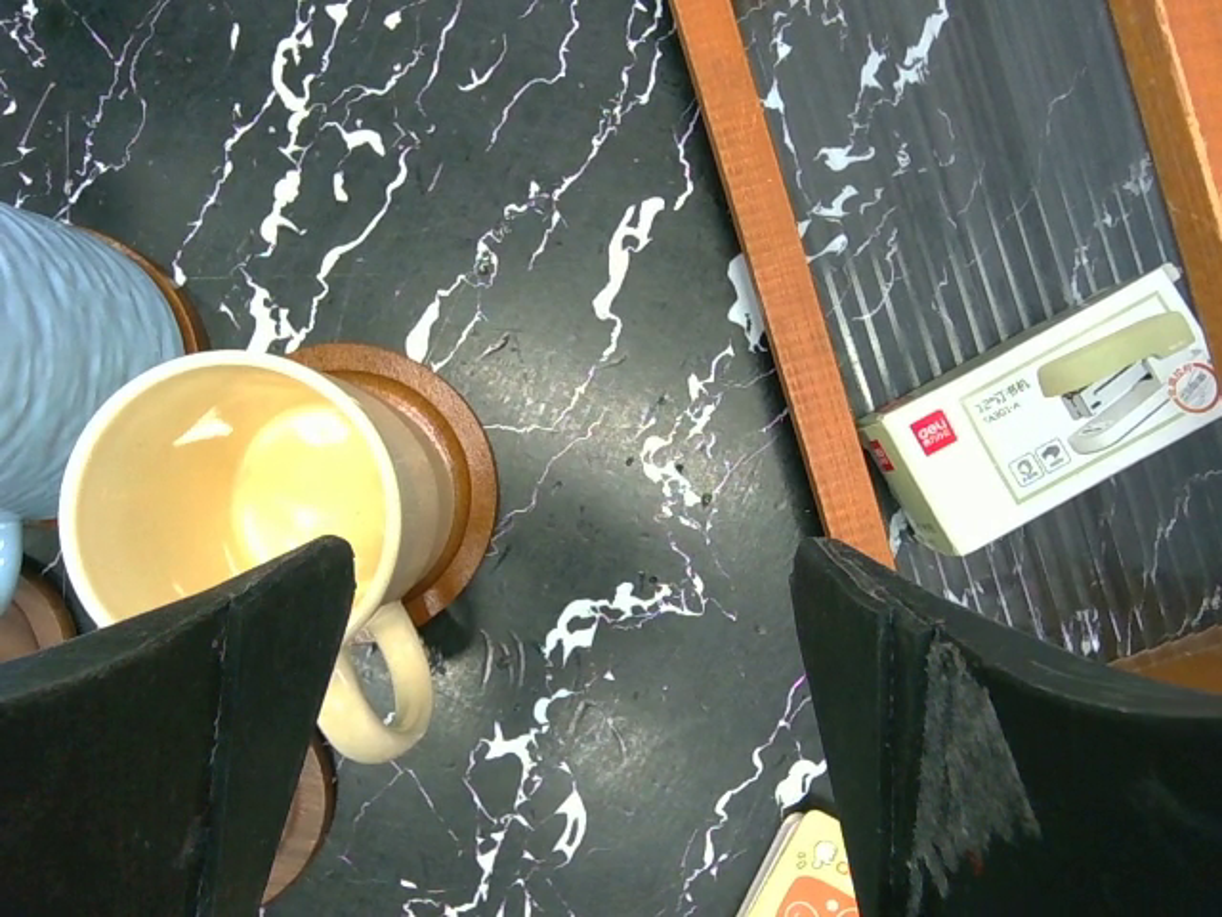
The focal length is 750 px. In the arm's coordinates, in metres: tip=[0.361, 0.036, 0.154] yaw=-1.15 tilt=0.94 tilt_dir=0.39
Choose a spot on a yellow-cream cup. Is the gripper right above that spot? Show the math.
Yellow-cream cup: at (231, 497)
Spot straight below the gripper: (568, 529)
Gap right in the image: about -0.107 m
Gap up in the image: about 0.012 m
Image right, in the arm's axes = (cos(yaw), sin(yaw)) = (cos(-1.15), sin(-1.15)) = (0.408, -0.913)
Image up, in the arm's axes = (-sin(yaw), cos(yaw)) = (0.913, 0.408)
Move = gap right * image right + gap up * image up = -0.107 * (0.408, -0.913) + 0.012 * (0.913, 0.408) = (-0.033, 0.103) m
Goal = tip + move = (0.361, 0.036) + (-0.033, 0.103) = (0.328, 0.139) m
Length of the move = sqrt((-0.033)^2 + 0.103^2) = 0.108 m
Lined up (within 0.02 m)? 0.108 >= 0.02, so no
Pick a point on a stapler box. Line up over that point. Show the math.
Stapler box: at (1041, 409)
Spot straight below the gripper: (568, 529)
Gap right in the image: about 0.160 m
Gap up in the image: about 0.040 m
Image right, in the arm's axes = (cos(yaw), sin(yaw)) = (cos(-1.15), sin(-1.15)) = (0.408, -0.913)
Image up, in the arm's axes = (-sin(yaw), cos(yaw)) = (0.913, 0.408)
Move = gap right * image right + gap up * image up = 0.160 * (0.408, -0.913) + 0.040 * (0.913, 0.408) = (0.102, -0.130) m
Goal = tip + move = (0.361, 0.036) + (0.102, -0.130) = (0.463, -0.094) m
Length of the move = sqrt(0.102^2 + (-0.130)^2) = 0.165 m
Lined up before moving (within 0.02 m)? 0.165 >= 0.02, so no
